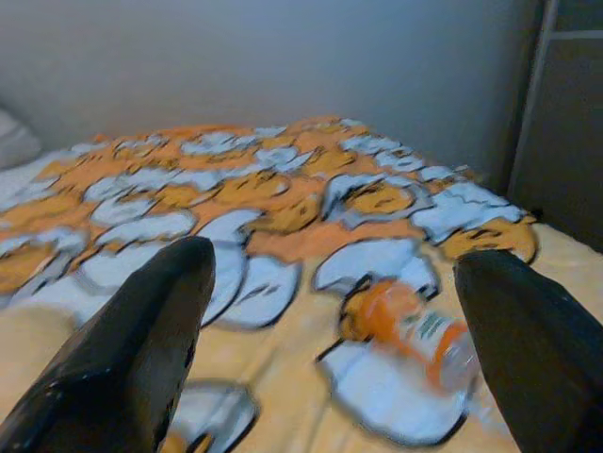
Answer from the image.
Find the real distance, not the image one, between point <130, 144> and point <494, 233>. Give it in millimeters.
Answer: Approximately 874 millimetres
What depth would a depth sensor at the camera report for point <530, 367> in millimeters?
Answer: Approximately 71 millimetres
I need to know if point <176, 291> is closer than 60 millimetres to the camera.
Answer: No
Between point <494, 233> and point <549, 321>, which is at greater depth?
Answer: Point <494, 233>
Guess how far point <158, 205> is from the lens. Give it in millimeters.
Answer: Approximately 644 millimetres
Compared with point <558, 309>, is point <130, 144> closer to the camera?
Answer: No
Estimate, in the real 3D scene, the distance from point <558, 309> to point <530, 367>. Give it in millimeters.
Answer: Approximately 12 millimetres
